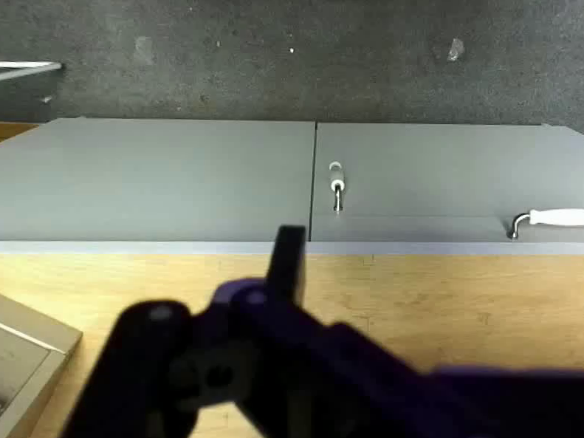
I need the actual distance from point (107, 44) to point (432, 26), not the on-screen one.
67.9 cm

What's the range from the camera to point (107, 44)?
115.4 cm

Depth of point (50, 407) from the viewer?
49.5 cm

Camera-to-point (198, 244) range?
48.2 cm

Point (376, 172) to point (198, 244), how far?
30.9 cm

which is nearer, point (376, 172) or point (293, 211)
point (293, 211)

